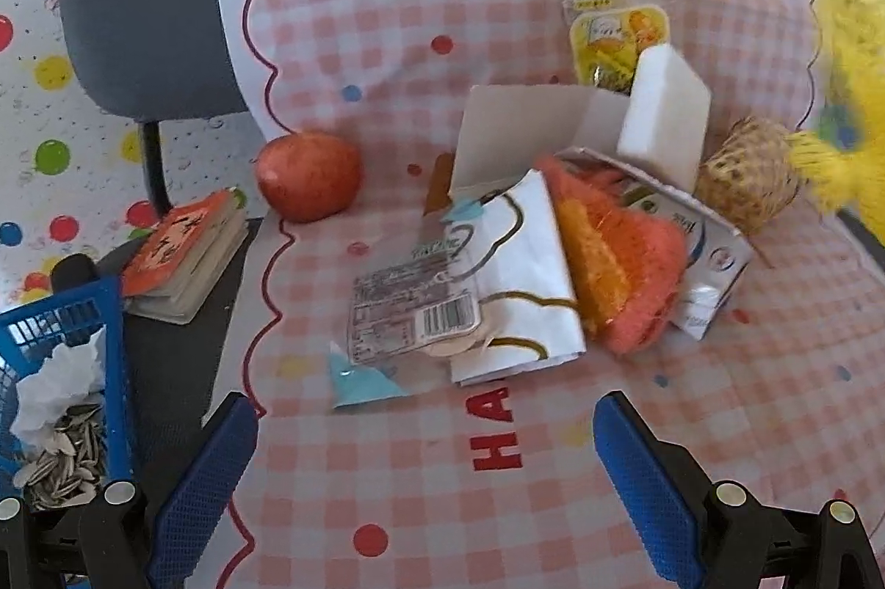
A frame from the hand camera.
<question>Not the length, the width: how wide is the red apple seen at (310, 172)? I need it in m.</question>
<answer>About 0.081 m across.</answer>
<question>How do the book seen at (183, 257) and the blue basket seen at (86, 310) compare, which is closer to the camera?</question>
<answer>It's the blue basket.</answer>
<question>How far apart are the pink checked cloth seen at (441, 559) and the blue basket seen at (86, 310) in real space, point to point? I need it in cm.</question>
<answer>They're about 22.6 cm apart.</answer>
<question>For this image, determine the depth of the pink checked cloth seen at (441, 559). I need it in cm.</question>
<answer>Looks like 16.3 cm.</answer>
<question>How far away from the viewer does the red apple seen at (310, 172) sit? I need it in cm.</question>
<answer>Roughly 31.5 cm.</answer>
